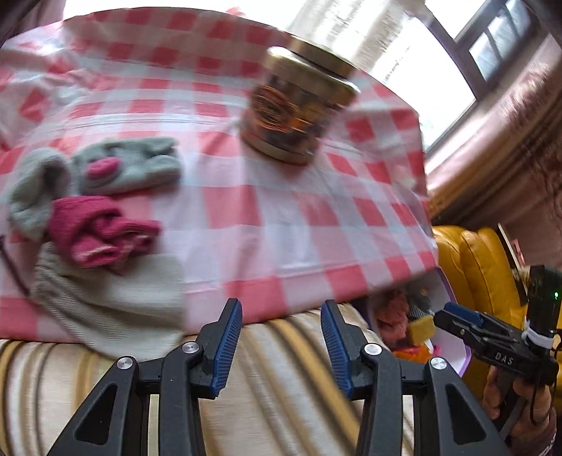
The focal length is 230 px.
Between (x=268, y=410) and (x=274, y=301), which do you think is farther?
(x=274, y=301)

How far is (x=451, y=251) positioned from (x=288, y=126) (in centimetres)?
69.3

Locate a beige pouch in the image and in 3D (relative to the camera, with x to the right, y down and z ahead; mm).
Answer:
[109, 301], at (-118, 48, 119)

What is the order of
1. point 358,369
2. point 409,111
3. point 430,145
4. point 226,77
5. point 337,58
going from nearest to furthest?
1. point 358,369
2. point 337,58
3. point 409,111
4. point 226,77
5. point 430,145

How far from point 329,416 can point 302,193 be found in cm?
25.2

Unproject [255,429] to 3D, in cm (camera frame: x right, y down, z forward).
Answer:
(-1.4, 10.8, 8.8)

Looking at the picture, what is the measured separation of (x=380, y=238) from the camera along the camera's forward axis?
0.320 meters

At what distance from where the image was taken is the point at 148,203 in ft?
0.640

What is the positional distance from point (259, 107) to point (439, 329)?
0.587 meters

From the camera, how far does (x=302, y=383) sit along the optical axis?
12.1cm

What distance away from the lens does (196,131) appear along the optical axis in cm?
28.8

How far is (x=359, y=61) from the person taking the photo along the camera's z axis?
1.819 feet

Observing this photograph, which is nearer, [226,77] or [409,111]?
[409,111]

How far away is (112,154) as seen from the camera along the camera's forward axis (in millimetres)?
181

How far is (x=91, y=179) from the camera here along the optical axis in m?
0.155

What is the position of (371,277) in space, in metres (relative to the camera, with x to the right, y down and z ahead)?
(0.112, 0.059, 0.263)

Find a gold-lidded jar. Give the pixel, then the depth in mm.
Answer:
(295, 112), 257 mm

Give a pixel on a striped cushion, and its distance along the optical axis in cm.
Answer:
(284, 379), 12.1 cm

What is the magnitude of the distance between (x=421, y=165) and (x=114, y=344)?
1.831 feet

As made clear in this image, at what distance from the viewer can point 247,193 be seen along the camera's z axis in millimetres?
255
